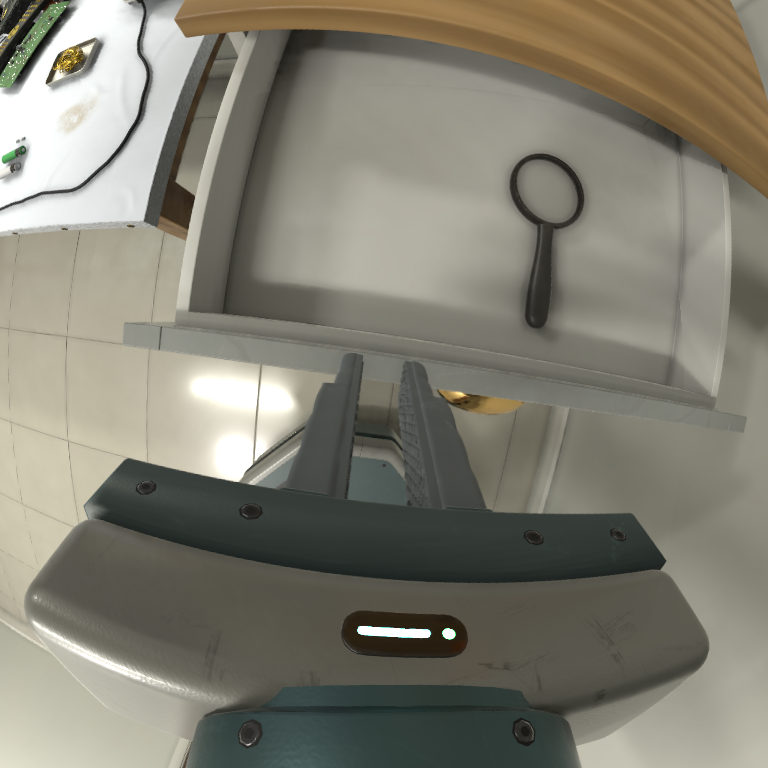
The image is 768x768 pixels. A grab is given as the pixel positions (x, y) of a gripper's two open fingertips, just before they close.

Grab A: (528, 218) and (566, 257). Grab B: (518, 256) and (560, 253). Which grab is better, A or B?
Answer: B

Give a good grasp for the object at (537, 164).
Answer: [[523, 237], [570, 239]]

